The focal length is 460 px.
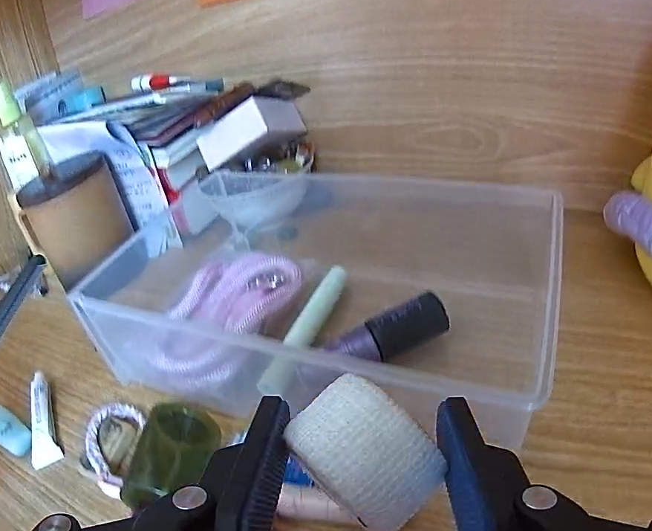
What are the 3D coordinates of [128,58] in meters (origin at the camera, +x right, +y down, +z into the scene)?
(-0.234, -0.244, 0.464)

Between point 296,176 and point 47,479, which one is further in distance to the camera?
point 296,176

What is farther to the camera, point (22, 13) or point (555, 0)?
point (22, 13)

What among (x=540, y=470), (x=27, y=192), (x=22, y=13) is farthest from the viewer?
(x=22, y=13)

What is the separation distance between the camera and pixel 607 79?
291 mm

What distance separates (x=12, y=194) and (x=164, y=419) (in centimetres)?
35.4

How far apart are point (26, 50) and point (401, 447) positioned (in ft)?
2.072

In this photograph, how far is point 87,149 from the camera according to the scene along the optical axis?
1.255 feet

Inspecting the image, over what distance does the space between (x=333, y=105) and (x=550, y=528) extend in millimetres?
398

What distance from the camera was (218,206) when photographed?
36.2 centimetres

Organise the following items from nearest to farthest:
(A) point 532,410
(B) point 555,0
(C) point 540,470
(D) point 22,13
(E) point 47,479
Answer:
1. (A) point 532,410
2. (C) point 540,470
3. (E) point 47,479
4. (B) point 555,0
5. (D) point 22,13

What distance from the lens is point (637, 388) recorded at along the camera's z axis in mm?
206

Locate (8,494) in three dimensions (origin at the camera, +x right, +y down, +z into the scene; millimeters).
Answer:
(-211, 142, 218)

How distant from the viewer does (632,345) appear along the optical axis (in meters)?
0.231

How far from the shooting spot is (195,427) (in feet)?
0.678

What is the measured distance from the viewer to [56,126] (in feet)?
1.193

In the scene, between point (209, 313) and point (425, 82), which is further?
point (425, 82)

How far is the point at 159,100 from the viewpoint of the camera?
1.171 feet

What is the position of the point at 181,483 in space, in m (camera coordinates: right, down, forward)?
(-0.067, 0.097, 0.183)

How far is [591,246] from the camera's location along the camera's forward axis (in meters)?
0.319

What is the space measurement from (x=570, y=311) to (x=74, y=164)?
41.1 centimetres

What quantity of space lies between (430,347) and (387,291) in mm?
64

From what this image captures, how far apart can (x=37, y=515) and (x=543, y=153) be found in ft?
1.499
